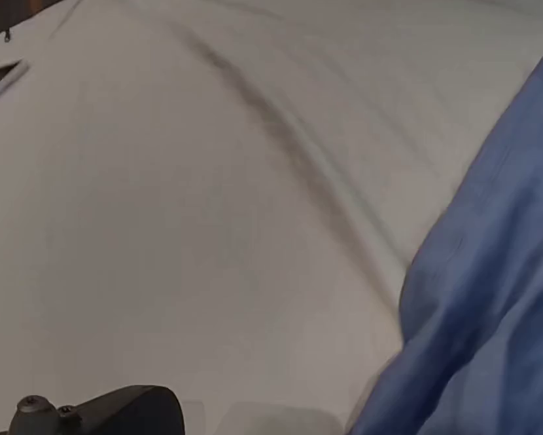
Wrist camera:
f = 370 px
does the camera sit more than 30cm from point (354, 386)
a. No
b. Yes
a.
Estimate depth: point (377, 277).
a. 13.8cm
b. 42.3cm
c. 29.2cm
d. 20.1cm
d.
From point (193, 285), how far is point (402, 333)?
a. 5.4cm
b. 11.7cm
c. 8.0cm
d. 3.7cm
b.
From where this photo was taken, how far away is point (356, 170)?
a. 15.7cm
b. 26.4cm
b.
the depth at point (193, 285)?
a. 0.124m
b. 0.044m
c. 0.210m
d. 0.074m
c.
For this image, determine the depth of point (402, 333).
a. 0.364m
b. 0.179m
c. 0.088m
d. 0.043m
b.
